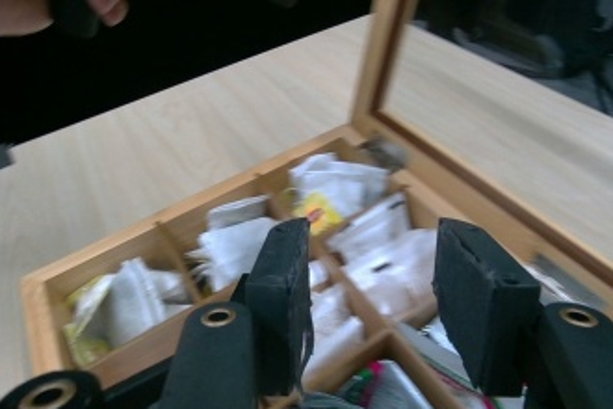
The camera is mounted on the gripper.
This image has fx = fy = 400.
Question: So how long's the tea bag near 383,224? (in m)
Answer: 0.053

Question: What's the depth to the tea bag near 383,224? (in m)
Answer: 0.245

